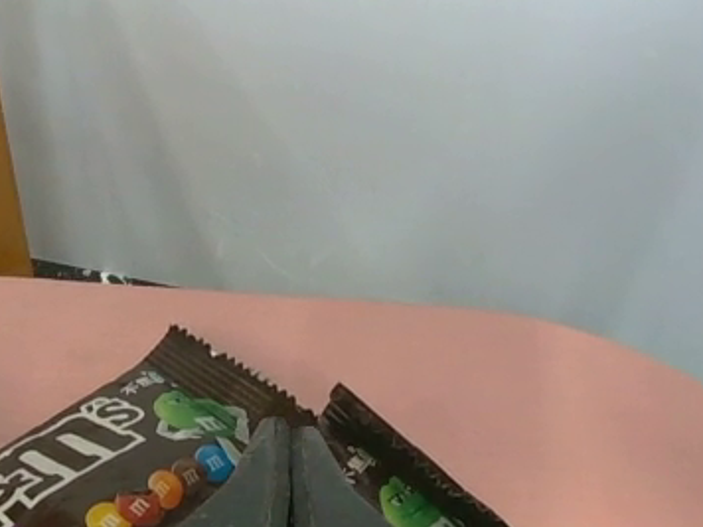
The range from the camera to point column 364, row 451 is 16.5 cm.
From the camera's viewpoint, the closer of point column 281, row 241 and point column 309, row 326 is point column 309, row 326.
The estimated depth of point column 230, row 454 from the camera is 17.1 cm.
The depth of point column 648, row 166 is 44.9 cm.
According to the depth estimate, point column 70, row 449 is 16.2 cm from the camera.
